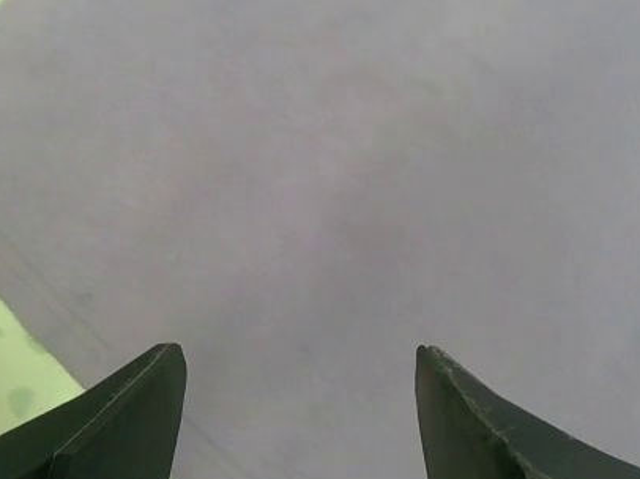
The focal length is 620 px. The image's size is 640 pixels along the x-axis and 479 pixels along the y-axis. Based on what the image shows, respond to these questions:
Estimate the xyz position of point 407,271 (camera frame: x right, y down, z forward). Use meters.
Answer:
(0.039, 0.014, 0.270)

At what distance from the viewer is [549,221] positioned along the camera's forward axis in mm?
269

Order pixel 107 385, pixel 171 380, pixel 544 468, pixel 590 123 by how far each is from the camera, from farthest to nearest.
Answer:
pixel 590 123
pixel 171 380
pixel 107 385
pixel 544 468

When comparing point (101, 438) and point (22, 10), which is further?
point (22, 10)

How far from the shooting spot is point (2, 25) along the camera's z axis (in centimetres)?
27.0

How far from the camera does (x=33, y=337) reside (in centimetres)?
27.1

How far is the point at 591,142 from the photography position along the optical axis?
10.57 inches

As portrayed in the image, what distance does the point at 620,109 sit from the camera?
26.8cm

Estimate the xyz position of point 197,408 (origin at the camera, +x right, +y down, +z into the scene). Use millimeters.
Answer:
(-54, 75, 271)

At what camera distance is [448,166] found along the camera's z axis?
0.883 ft

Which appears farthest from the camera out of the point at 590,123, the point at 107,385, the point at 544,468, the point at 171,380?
the point at 590,123

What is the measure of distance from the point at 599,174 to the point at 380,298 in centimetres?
11.1

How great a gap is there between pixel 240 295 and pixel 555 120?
0.16 m

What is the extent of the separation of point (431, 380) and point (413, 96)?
0.17m

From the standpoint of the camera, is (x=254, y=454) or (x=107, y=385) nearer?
(x=107, y=385)

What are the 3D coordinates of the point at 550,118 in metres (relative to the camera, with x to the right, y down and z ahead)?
(0.101, -0.053, 0.268)

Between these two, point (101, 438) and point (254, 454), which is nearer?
point (101, 438)

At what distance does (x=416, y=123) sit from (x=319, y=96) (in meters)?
0.04

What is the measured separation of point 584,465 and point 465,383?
3.9 cm

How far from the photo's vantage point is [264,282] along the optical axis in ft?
0.89

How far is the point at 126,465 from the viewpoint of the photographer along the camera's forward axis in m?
0.10

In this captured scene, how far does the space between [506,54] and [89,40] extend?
7.16 inches

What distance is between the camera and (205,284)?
0.27 meters
